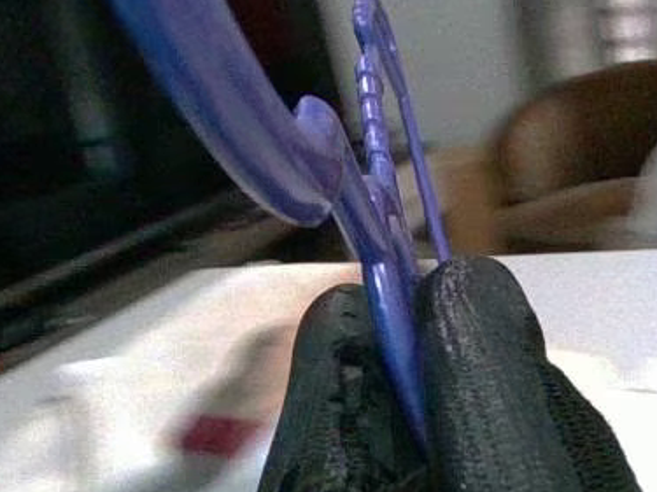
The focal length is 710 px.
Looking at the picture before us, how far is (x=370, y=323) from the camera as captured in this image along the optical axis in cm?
8.0

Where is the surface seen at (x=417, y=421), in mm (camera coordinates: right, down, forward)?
(9, 17, 69)

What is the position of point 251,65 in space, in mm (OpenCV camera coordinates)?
(-6, -15, 61)

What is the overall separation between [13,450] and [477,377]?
1.298ft

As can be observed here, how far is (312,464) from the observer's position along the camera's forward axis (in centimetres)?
6.2

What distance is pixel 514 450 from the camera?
2.33 inches

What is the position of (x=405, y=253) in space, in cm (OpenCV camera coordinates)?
(1.0, 0.1, 9.0)

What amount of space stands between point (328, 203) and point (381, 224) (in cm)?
1.5

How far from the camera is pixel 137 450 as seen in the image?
1.224 ft

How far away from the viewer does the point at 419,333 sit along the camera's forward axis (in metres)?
0.076

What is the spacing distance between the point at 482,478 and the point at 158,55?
0.044m

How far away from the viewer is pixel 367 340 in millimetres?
77

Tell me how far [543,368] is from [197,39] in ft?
0.146

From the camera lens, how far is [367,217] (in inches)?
3.19

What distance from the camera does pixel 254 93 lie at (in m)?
0.061

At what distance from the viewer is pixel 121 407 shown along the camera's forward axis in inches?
15.84
